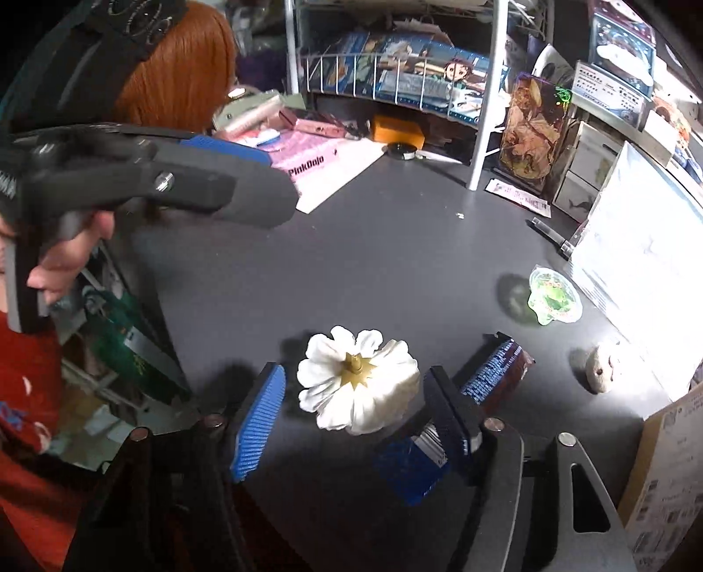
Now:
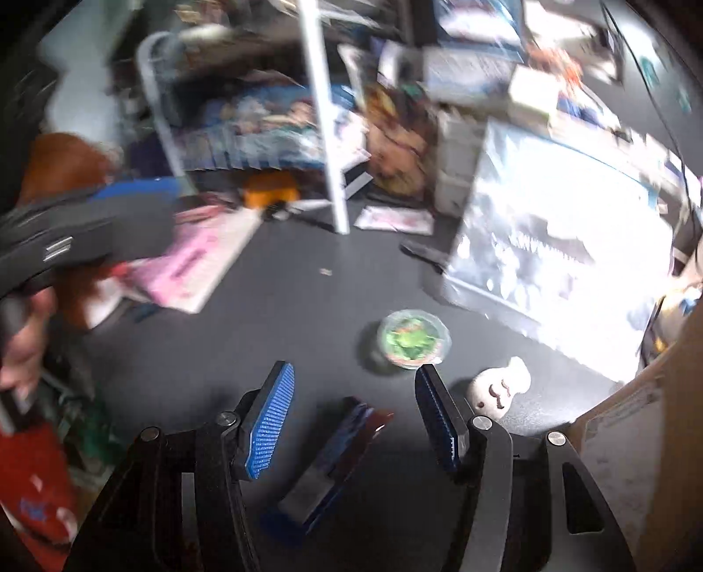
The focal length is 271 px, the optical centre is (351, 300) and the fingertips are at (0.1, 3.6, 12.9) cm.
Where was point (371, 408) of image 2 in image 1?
[520, 348]
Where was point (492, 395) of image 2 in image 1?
[609, 365]
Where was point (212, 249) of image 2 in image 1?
[331, 163]
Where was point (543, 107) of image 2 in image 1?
[668, 148]
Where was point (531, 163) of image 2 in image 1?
[650, 190]
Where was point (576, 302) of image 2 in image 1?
[663, 308]
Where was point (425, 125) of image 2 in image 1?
[561, 124]
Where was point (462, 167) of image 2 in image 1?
[587, 173]
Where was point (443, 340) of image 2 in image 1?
[576, 303]
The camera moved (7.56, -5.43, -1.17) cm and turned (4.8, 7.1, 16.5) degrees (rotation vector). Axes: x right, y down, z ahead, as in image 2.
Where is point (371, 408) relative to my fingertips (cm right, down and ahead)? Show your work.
In image 1: (520, 348)
Lens distortion: too large to triangulate
Depth ≈ 15.8 cm
Right of the camera ≈ 1.3 cm
Down from the camera ≈ 6.7 cm
From the fingertips = (right, down, depth) - fingertips = (1.3, 6.7, 15.8) - (0.1, 3.6, 12.9) = (1.2, 3.1, 2.9) cm
Between the fingers? no
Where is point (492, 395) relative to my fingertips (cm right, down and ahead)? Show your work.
In image 1: (609, 365)
Lens distortion: too large to triangulate
Depth ≈ 14.5 cm
Right of the camera ≈ 8.8 cm
Down from the camera ≈ 5.9 cm
From the fingertips = (right, down, depth) - fingertips = (8.8, 5.9, 14.5) - (0.1, 3.6, 12.9) = (8.7, 2.3, 1.6) cm
Between the fingers? no
